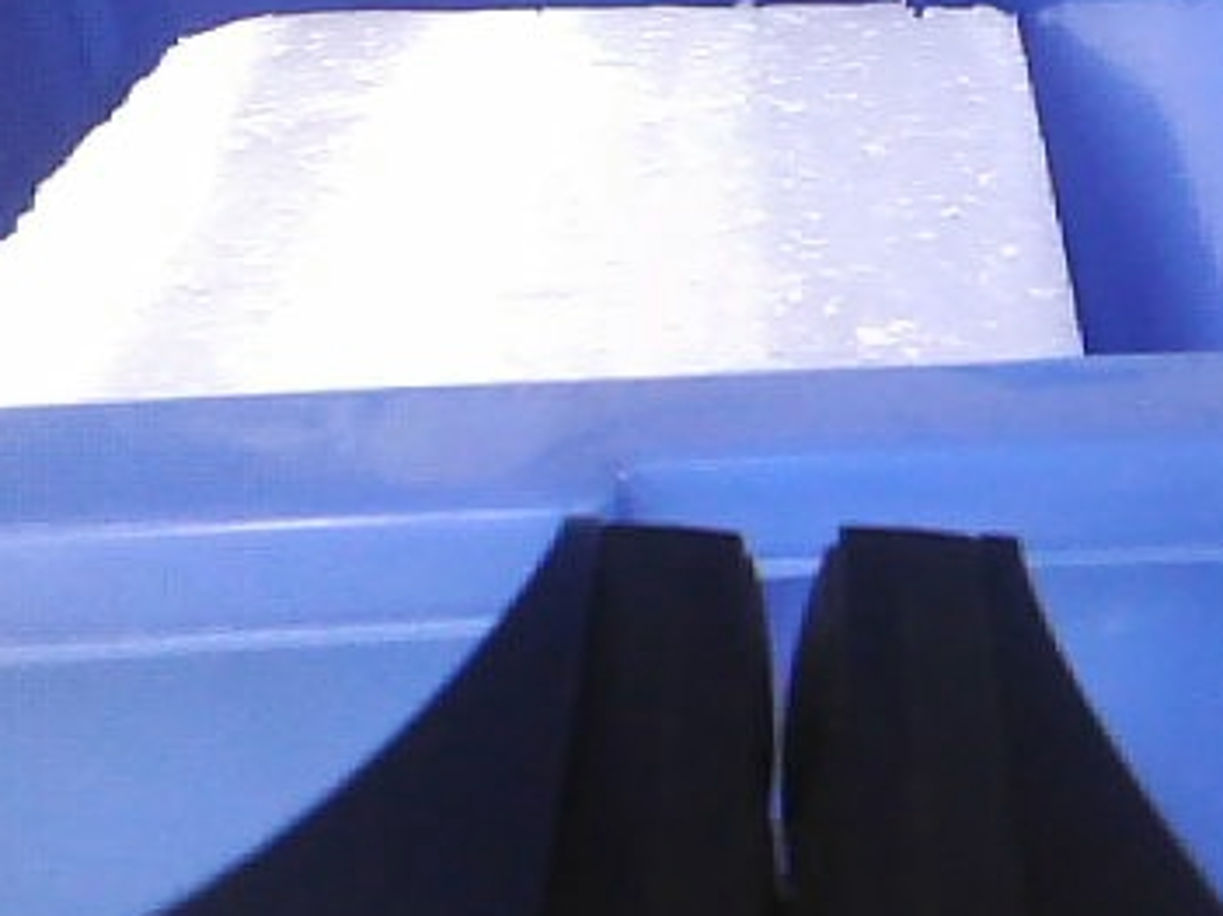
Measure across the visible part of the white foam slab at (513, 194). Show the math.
True size ≈ 24.1 cm
Edge pixels: (20, 218), (1047, 169)
Size in pixels = √((1047 − 20)² + (218 − 169)²) = 1028 px
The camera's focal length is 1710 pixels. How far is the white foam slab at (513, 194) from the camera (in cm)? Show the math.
Depth = focal length × true size ÷ size in pixels = 1710 × 24.1 ÷ 1028 = 40.1 cm
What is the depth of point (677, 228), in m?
0.39
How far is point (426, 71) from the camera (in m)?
0.48
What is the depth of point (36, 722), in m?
0.18
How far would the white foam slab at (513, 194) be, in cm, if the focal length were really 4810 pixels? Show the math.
Depth = focal length × true size ÷ size in pixels = 4810 × 24.1 ÷ 1028 = 112.8 cm
